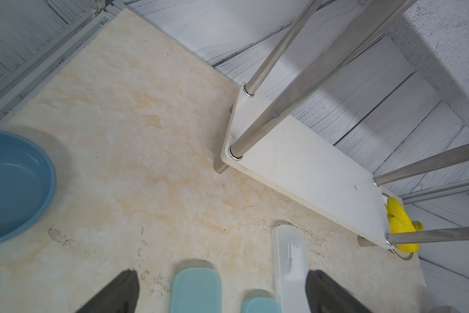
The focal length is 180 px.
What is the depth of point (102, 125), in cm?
28.8
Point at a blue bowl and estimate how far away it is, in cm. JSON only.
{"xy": [3, 181], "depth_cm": 21.3}
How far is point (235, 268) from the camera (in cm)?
31.0
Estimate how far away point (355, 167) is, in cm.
49.6
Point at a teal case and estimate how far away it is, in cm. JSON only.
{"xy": [195, 307], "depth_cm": 25.2}
